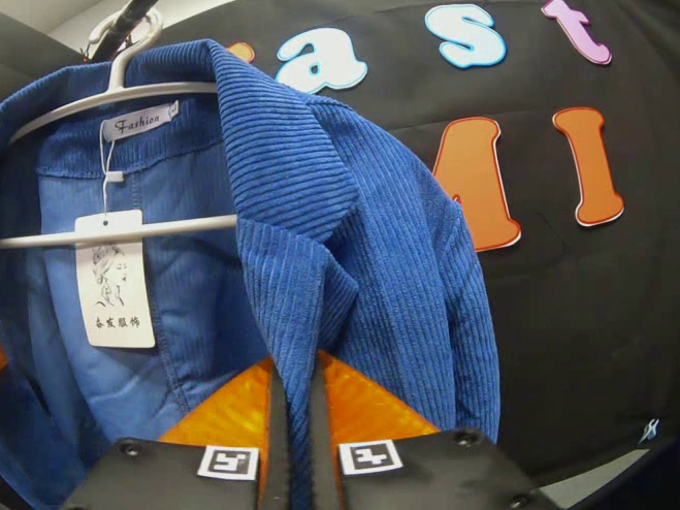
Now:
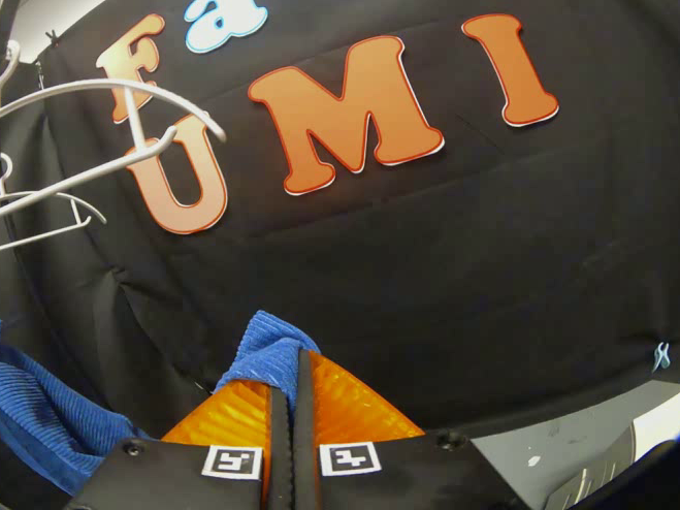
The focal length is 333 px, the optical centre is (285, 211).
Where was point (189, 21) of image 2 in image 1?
[282, 59]
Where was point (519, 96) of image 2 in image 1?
[592, 195]
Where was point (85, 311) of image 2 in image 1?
hidden
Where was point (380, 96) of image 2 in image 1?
[470, 181]
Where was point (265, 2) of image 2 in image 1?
[366, 57]
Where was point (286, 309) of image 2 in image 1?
hidden
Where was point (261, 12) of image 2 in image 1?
[360, 67]
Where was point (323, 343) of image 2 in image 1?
hidden
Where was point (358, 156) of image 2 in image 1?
hidden
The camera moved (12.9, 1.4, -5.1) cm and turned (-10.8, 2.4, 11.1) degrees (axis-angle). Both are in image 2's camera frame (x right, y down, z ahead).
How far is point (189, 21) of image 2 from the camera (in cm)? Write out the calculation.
In image 1: (282, 59)
Lens distortion: too large to triangulate
Depth ~ 75.2 cm
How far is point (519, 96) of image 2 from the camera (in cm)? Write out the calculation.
In image 1: (592, 195)
Lens distortion: too large to triangulate
Depth ~ 58.0 cm
